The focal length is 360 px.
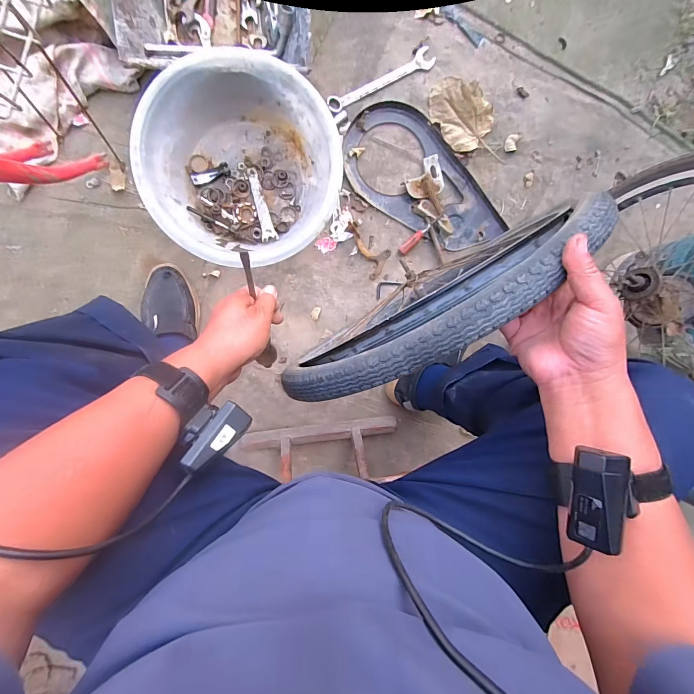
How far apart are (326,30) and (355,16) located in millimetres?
64

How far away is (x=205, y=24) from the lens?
0.637 meters

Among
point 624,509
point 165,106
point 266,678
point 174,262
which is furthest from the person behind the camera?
point 174,262

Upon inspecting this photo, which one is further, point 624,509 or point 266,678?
point 624,509

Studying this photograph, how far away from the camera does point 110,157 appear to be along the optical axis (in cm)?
64.5

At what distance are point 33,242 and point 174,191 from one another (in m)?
0.272

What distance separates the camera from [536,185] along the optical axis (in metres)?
0.781

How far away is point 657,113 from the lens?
2.595 feet

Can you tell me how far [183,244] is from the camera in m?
0.600

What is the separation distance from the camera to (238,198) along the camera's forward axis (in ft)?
2.250

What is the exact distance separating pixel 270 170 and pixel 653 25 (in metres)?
0.898

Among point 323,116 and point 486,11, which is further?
point 486,11

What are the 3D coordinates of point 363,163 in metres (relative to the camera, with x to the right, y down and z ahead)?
(0.034, -0.373, 0.723)

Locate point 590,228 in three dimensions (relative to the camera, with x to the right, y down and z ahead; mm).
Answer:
(214, -104, 313)

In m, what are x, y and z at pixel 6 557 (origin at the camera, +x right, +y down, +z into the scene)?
(-0.189, 0.117, 0.198)

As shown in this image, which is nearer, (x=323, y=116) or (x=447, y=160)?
(x=323, y=116)

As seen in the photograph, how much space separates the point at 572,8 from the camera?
75.0 cm

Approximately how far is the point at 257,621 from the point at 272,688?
1.42 inches

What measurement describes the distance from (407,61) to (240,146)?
1.232 ft

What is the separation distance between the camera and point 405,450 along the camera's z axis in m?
0.782

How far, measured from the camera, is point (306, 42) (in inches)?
23.63

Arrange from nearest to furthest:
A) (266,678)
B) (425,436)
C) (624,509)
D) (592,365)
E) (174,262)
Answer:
(266,678)
(624,509)
(592,365)
(174,262)
(425,436)

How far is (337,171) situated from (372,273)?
0.697ft
